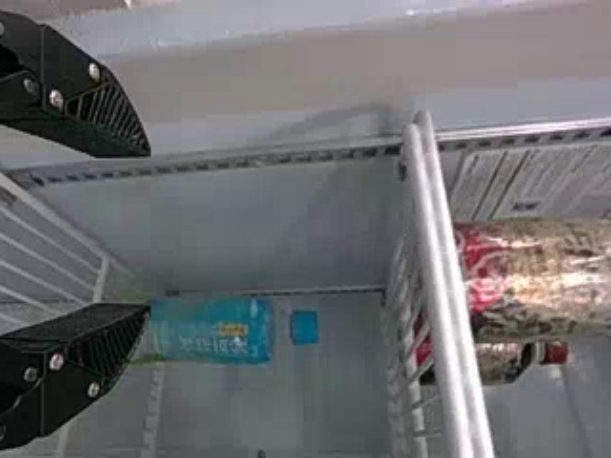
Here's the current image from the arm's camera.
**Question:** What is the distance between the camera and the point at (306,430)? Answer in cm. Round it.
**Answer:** roughly 49 cm

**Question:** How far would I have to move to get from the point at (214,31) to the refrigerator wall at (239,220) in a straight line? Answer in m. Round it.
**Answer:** roughly 0.18 m

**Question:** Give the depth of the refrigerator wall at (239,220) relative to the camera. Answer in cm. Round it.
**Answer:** roughly 35 cm

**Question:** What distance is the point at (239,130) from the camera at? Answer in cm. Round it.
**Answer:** roughly 25 cm

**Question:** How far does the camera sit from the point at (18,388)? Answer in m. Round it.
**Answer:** roughly 0.10 m

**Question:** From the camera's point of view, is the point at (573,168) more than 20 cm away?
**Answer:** yes

